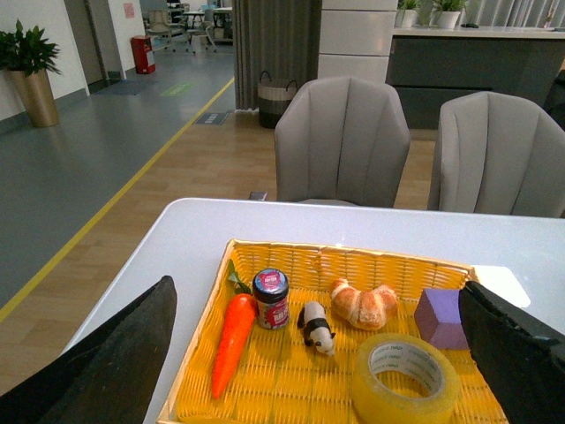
<question>How much distance separates the camera from the spot at (273, 384)? No need to be exact. Reply in plain English.</question>
<answer>The depth at the spot at (273, 384) is 43 cm.</answer>
<question>How much distance separates the camera from the spot at (99, 359)? No need to be exact. Reply in plain English.</question>
<answer>The distance from the camera to the spot at (99, 359) comes out to 7 cm.</answer>
<question>At what distance from the camera does the spot at (442, 267) appear? No need to be exact. Reply in plain English.</question>
<answer>From the viewpoint of this photo, the spot at (442, 267) is 54 cm away.</answer>
<question>Quick one: depth of the spot at (357, 230)? No need to be exact. Reply in plain English.</question>
<answer>The camera is separated from the spot at (357, 230) by 75 cm.</answer>
<question>how far away is the spot at (195, 351) from the spot at (332, 405)
No need to be exact. Reply in plain English.</question>
<answer>The direct distance between the spot at (332, 405) and the spot at (195, 351) works out to 17 cm.</answer>
<question>I'm trying to figure out if the spot at (526, 345) or the spot at (195, 351) is closer to the camera. Which? Reply in plain English.</question>
<answer>Looking at the spot at (526, 345) and the spot at (195, 351), the camera sits closer to the spot at (526, 345).</answer>
<question>Kindly provide the distance between the spot at (99, 359) and the spot at (526, 345). No need to be exact. Reply in plain English.</question>
<answer>The distance separating the spot at (99, 359) and the spot at (526, 345) is roughly 9 cm.</answer>
<question>how far away is the spot at (332, 405) from the camera in this shot
No need to be exact. Reply in plain English.</question>
<answer>Relative to the camera, the spot at (332, 405) sits at a depth of 41 cm.</answer>
